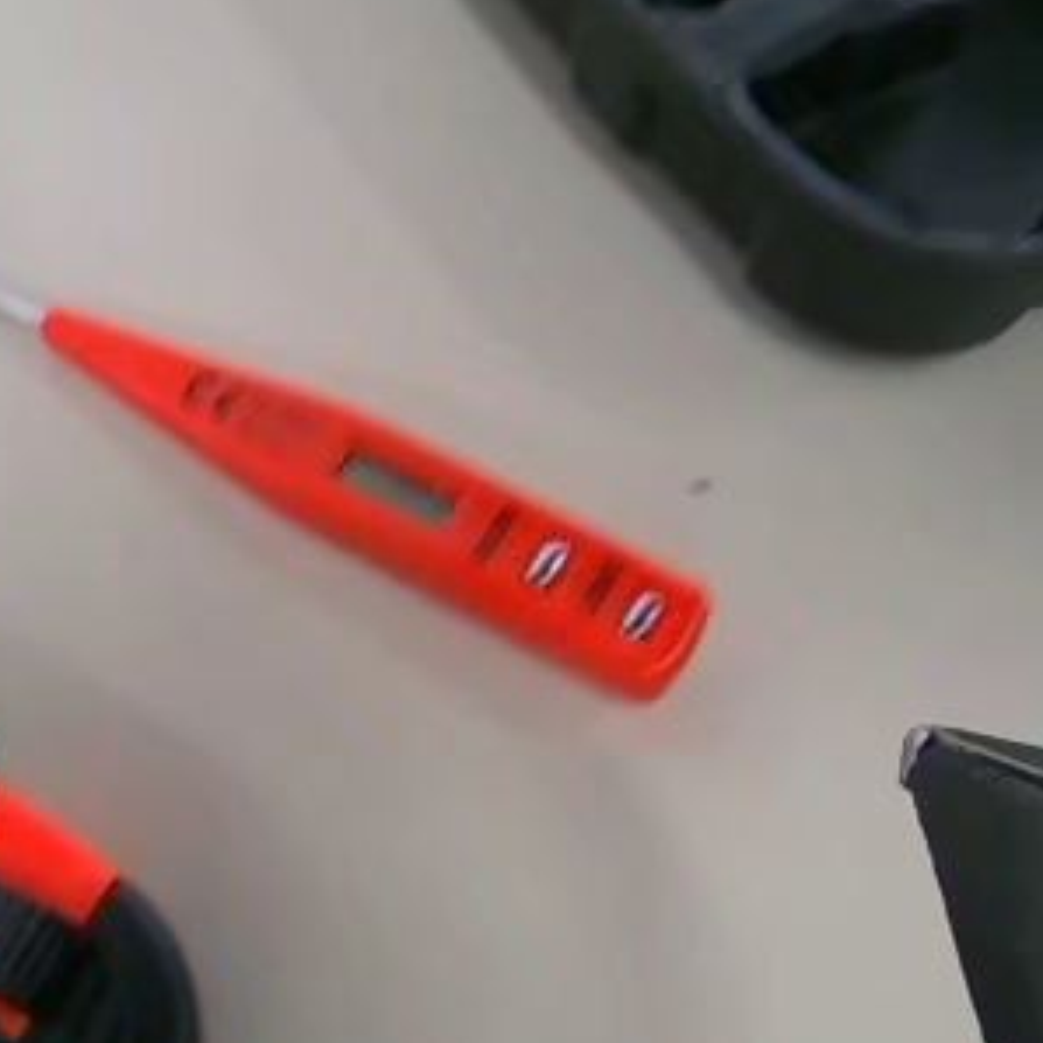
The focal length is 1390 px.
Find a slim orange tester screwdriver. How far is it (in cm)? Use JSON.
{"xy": [337, 488], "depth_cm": 18.5}
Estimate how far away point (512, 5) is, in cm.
23.0
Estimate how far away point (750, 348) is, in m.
0.204
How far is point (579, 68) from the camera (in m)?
0.214
